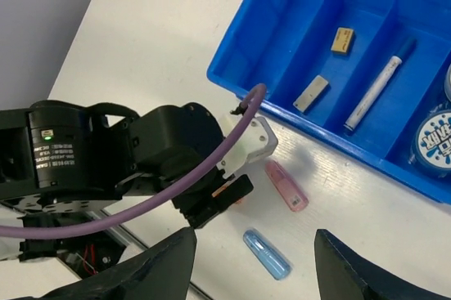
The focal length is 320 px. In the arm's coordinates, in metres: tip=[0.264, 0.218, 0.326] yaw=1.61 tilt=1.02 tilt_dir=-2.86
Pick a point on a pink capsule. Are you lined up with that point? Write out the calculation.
Pink capsule: pixel (287, 186)
Going straight down, the gripper lands at: (345, 229)
Offset right in the image ~ -0.078 m
Offset up in the image ~ 0.059 m
Image right, in the arm's axes = (cos(yaw), sin(yaw)) = (cos(1.61), sin(1.61)) = (-0.039, 0.999)
Image up, in the arm's axes = (-sin(yaw), cos(yaw)) = (-0.999, -0.039)
Move = offset right * image right + offset up * image up = -0.078 * (-0.039, 0.999) + 0.059 * (-0.999, -0.039) = (-0.056, -0.080) m
New position = tip + move = (0.264, 0.218) + (-0.056, -0.080) = (0.208, 0.138) m
Length of the move = sqrt((-0.056)**2 + (-0.080)**2) = 0.098 m
Lined up (within 0.02 m)? 0.098 >= 0.02, so no
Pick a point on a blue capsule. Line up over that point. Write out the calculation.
Blue capsule: pixel (267, 254)
Going straight down, the gripper lands at: (345, 229)
Offset right in the image ~ -0.110 m
Offset up in the image ~ -0.037 m
Image right, in the arm's axes = (cos(yaw), sin(yaw)) = (cos(1.61), sin(1.61)) = (-0.039, 0.999)
Image up, in the arm's axes = (-sin(yaw), cos(yaw)) = (-0.999, -0.039)
Move = offset right * image right + offset up * image up = -0.110 * (-0.039, 0.999) + (-0.037) * (-0.999, -0.039) = (0.041, -0.108) m
New position = tip + move = (0.264, 0.218) + (0.041, -0.108) = (0.305, 0.110) m
Length of the move = sqrt(0.041**2 + (-0.108)**2) = 0.116 m
Lined up already (within 0.02 m)? 0.116 >= 0.02, so no
